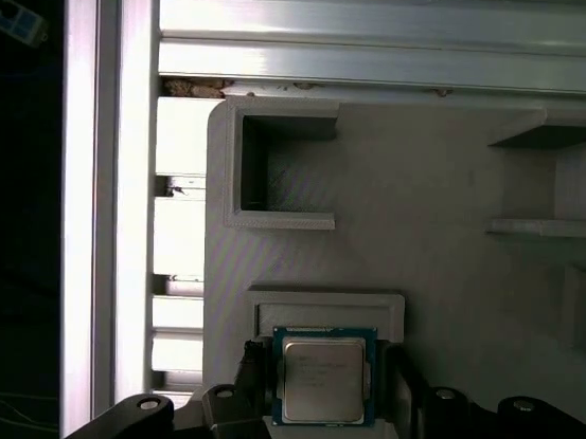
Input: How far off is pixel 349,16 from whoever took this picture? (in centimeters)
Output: About 16.8 centimeters.
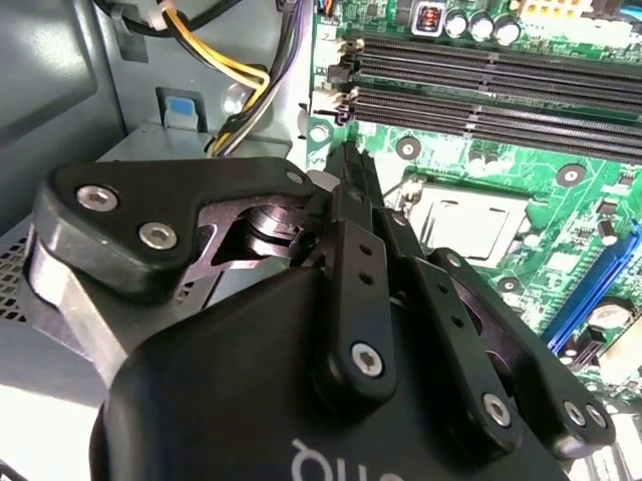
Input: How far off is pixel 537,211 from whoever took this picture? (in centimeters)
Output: About 19.9 centimeters.
